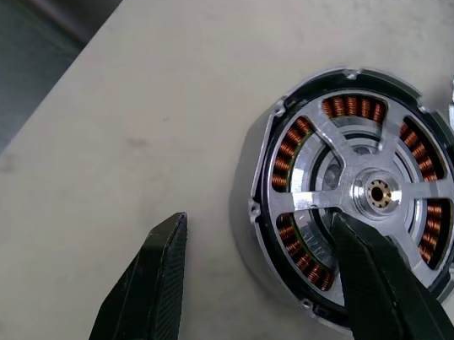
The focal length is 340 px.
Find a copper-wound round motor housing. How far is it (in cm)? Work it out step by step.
Pixel: (349, 143)
Edges: (233, 229), (453, 165)
Size in the image = √((453 − 233)² + (229 − 165)²) = 229 px
True size ≈ 7.4 cm
Depth = focal length × true size / size in the image = 340 × 7.4 / 229 = 11.0 cm
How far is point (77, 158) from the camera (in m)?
0.10
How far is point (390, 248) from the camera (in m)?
0.08
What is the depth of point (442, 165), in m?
0.11
